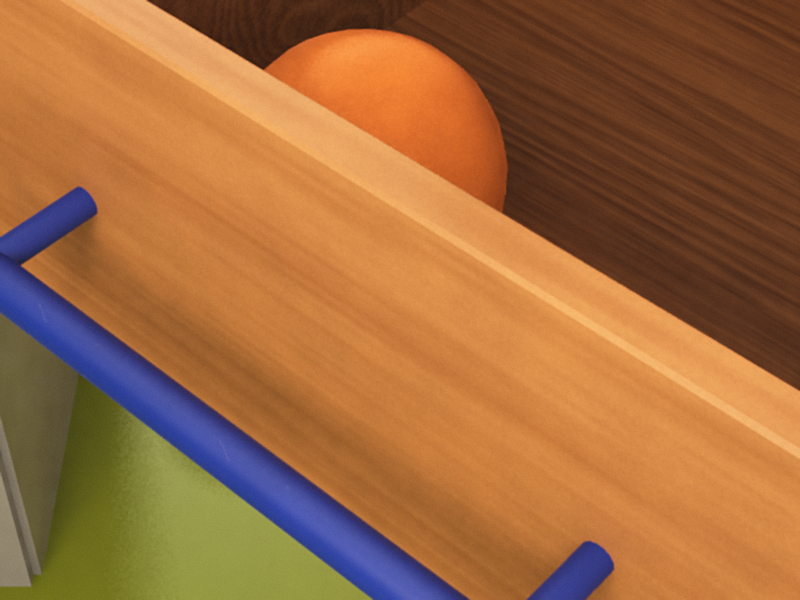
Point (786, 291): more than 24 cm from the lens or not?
yes
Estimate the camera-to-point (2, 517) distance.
68.6 cm
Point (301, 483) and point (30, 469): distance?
40.2 cm
